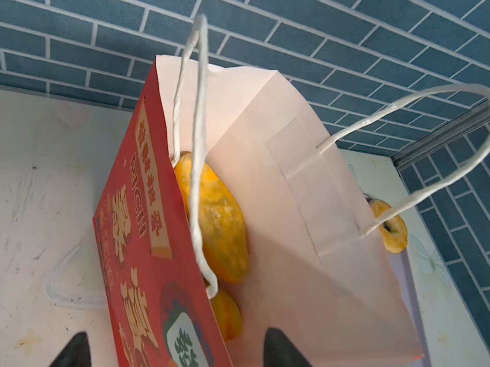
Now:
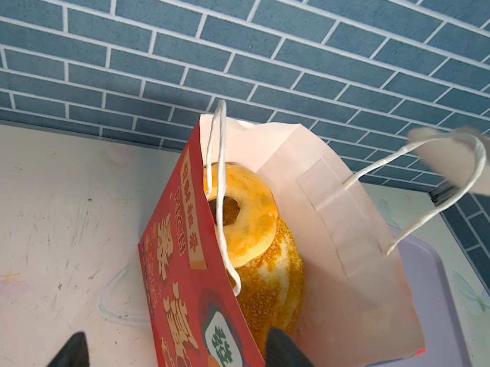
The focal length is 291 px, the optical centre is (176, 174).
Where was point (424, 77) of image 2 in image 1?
[404, 34]
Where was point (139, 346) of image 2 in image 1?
[95, 330]
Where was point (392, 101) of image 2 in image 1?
[369, 60]
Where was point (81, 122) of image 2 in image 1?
[22, 75]
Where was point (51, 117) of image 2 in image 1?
out of view
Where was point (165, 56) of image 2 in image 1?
out of view
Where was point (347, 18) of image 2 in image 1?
out of view
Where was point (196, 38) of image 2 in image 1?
out of view
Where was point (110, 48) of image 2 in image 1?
out of view
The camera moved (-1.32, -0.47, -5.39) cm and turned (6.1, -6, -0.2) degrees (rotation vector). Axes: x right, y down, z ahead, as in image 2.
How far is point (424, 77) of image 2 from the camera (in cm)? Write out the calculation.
Match in image 1: (404, 34)
Lens distortion: small, but non-square pixels can throw off triangulation
Estimated depth ≈ 50.0 cm
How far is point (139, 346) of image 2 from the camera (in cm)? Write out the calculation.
Match in image 1: (95, 330)
Lens distortion: small, but non-square pixels can throw off triangulation
Estimated depth ≈ 39.0 cm
